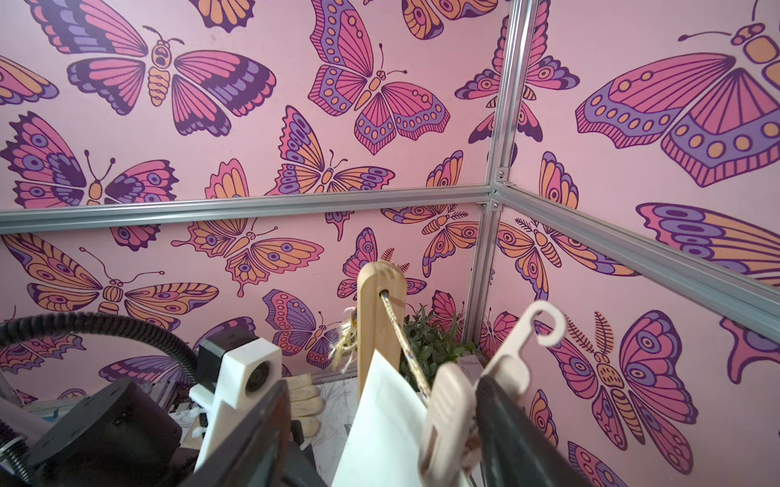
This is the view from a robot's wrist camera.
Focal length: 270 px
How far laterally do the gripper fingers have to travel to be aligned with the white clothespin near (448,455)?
2.1cm right
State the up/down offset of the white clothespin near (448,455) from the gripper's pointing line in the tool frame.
1.1cm down
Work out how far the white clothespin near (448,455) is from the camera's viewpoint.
8.9cm
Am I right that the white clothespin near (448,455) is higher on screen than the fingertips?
no
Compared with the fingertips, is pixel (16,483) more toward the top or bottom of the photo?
bottom
